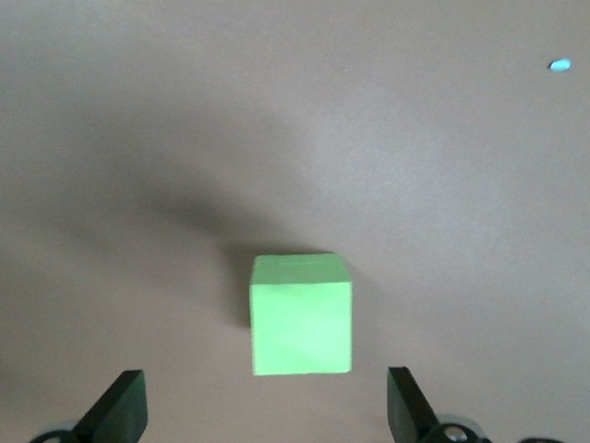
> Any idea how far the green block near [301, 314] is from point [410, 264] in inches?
approximately 4.0 inches
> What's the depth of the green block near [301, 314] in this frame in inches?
approximately 9.8 inches
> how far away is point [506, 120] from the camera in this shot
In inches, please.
approximately 11.3 inches
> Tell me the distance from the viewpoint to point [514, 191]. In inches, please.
approximately 11.7 inches
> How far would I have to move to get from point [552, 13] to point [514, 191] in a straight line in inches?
approximately 4.7 inches
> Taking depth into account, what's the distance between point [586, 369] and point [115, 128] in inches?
approximately 15.9 inches
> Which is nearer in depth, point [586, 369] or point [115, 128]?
point [115, 128]
